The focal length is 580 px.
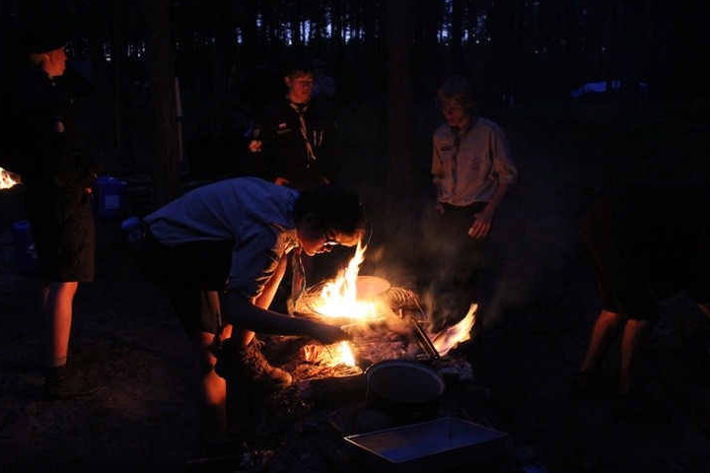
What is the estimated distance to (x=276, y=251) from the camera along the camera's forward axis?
8.33 feet

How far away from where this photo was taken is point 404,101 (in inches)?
233

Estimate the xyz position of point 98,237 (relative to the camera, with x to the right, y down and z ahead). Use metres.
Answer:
(-3.15, 0.02, 7.04)

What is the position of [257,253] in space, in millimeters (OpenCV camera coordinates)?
(-422, 75, 2505)

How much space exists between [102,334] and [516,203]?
20.3 feet

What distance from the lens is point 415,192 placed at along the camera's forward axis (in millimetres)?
6244

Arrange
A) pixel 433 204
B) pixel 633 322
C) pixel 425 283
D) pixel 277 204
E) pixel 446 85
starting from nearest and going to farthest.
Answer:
pixel 277 204 → pixel 633 322 → pixel 446 85 → pixel 425 283 → pixel 433 204

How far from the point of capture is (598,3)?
51734 mm

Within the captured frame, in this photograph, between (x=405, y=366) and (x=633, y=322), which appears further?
(x=633, y=322)

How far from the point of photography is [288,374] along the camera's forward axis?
3.47 metres

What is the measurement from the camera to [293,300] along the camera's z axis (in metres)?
3.78

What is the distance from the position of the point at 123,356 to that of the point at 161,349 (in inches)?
12.4

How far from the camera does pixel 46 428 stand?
3516mm

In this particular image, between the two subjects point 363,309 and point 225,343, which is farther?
point 363,309

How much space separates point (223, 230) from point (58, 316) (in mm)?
1567

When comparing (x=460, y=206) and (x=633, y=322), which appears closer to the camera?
(x=633, y=322)

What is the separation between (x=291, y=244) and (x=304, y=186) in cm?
244

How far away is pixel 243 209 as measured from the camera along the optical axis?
8.84 ft

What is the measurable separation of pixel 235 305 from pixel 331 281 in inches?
66.0

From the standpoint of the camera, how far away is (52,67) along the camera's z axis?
367cm

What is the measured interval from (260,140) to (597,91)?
34.5m

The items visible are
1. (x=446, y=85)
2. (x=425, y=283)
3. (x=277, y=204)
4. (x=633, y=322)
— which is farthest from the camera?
(x=425, y=283)

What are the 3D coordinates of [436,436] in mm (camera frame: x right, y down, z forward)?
(346, 849, 2466)
